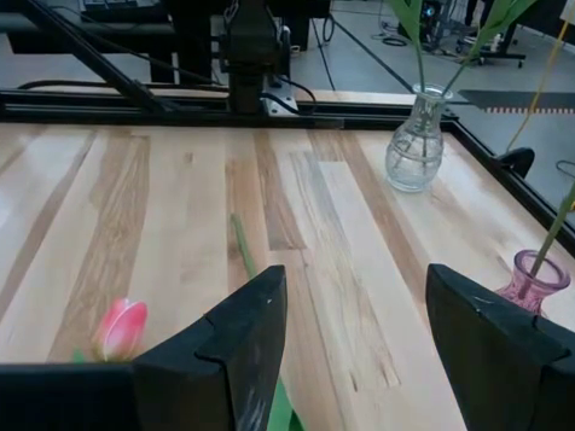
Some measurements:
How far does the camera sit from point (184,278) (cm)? 38.1
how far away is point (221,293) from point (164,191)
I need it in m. 0.183
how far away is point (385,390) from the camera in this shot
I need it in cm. 29.9
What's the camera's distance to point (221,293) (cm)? 36.9
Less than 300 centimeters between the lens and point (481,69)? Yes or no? no
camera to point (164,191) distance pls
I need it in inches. 19.4
